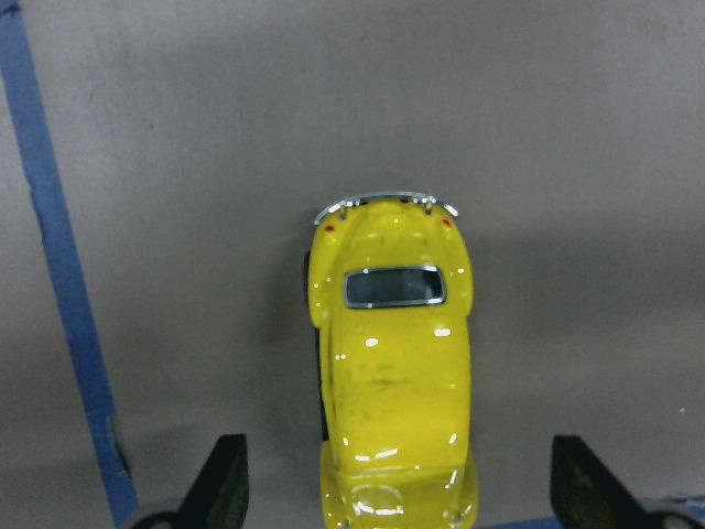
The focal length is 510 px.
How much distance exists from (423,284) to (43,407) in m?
0.133

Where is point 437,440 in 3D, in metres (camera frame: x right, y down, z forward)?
(0.022, 0.046, 0.136)

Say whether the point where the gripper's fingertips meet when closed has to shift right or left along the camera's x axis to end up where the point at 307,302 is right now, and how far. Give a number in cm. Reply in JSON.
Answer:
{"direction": "left", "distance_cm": 2.6}

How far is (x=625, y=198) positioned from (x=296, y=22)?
0.377ft

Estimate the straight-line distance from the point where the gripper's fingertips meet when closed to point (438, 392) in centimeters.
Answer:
3.7

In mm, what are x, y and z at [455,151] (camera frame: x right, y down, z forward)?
(31, -36, 158)

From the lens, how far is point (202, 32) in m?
0.151

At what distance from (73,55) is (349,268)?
0.344 feet

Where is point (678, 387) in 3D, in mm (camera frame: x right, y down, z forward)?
(109, 41, 172)

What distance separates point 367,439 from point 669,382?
4.30 inches

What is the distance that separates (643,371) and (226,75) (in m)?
0.165

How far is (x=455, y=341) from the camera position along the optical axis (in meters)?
0.135

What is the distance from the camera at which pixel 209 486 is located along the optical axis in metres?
0.118

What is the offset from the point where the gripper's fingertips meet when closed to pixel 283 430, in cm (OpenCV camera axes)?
(-3.7, -0.2, 1.2)

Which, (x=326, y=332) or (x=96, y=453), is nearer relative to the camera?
(x=326, y=332)

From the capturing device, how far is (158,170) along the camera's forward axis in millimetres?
157

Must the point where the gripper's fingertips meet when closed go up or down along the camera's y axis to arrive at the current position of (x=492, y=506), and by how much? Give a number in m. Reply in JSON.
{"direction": "down", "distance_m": 0.026}

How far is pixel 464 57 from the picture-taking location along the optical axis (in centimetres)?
15.4

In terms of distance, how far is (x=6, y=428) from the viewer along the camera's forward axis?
6.70 inches

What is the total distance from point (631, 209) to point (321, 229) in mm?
99

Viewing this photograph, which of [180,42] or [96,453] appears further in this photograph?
[96,453]

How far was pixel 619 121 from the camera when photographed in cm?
15.7

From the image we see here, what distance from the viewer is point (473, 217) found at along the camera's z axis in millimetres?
162

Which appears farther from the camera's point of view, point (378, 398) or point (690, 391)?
point (690, 391)

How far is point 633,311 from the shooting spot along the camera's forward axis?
0.550ft
